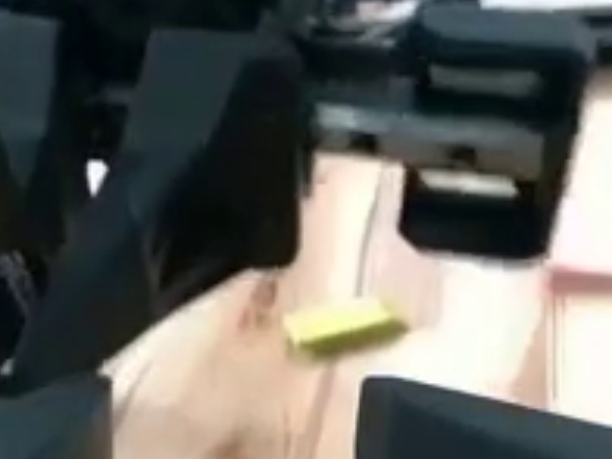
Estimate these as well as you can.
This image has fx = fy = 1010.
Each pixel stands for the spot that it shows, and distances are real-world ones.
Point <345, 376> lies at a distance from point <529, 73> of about 9.8 inches.
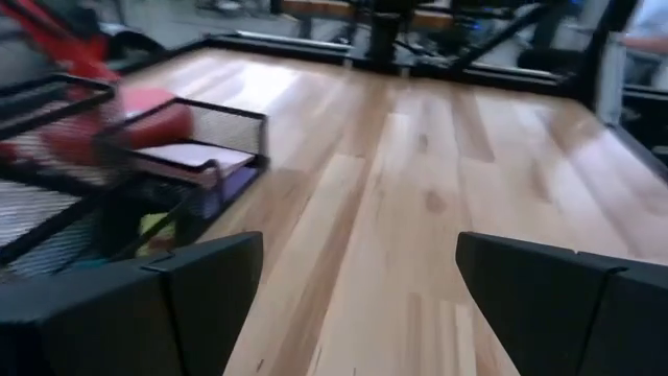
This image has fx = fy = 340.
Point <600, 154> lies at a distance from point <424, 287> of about 14.3 inches.
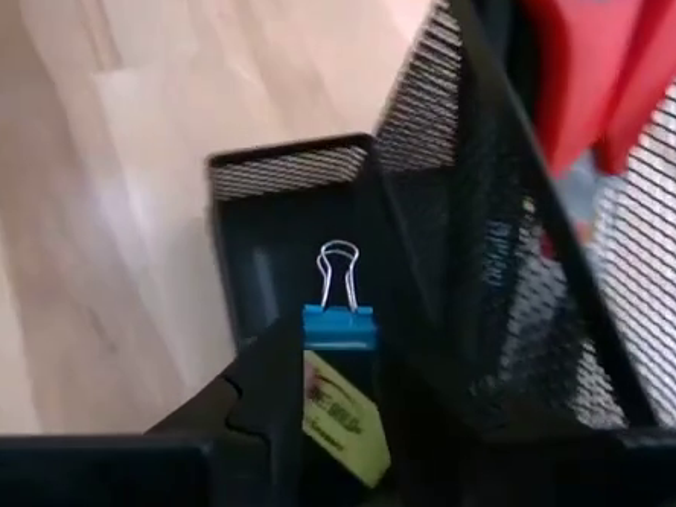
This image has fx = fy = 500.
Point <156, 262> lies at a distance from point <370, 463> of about 3.8 inches.
